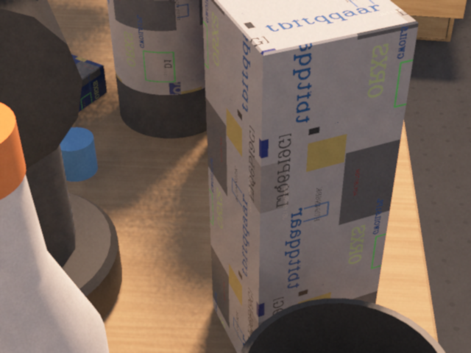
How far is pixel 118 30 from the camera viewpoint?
56.8 cm

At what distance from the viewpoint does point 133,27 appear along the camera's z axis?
0.556m

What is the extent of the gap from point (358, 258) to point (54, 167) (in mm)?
166

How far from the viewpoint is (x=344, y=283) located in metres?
0.396

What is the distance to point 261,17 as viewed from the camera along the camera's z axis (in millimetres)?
318

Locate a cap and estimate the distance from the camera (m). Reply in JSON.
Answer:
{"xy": [79, 154], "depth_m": 0.553}

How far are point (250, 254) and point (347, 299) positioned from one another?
0.179 ft

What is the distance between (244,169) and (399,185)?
241 mm

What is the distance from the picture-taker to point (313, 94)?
315 mm

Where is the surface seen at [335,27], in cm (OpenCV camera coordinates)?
(4.0, -5.9, 31.1)

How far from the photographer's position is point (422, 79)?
6.013ft

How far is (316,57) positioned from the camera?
0.305 meters

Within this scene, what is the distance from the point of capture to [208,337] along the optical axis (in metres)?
0.452

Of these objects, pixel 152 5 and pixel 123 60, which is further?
pixel 123 60

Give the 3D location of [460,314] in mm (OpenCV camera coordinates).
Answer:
(362, 222, 1261)

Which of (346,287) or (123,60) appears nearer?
(346,287)

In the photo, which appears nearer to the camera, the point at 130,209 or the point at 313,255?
the point at 313,255

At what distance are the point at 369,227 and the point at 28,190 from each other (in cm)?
19.5
